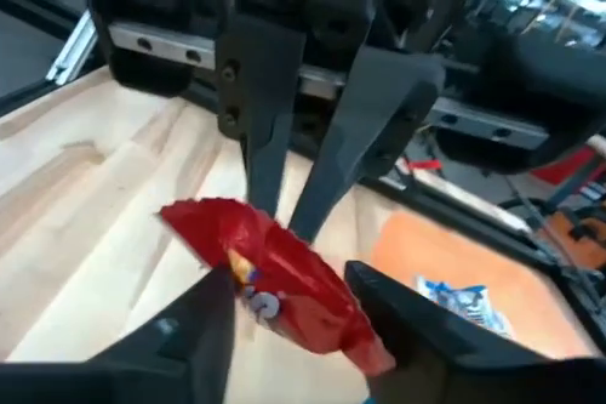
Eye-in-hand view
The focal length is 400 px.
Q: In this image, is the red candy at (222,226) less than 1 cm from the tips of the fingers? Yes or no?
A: no
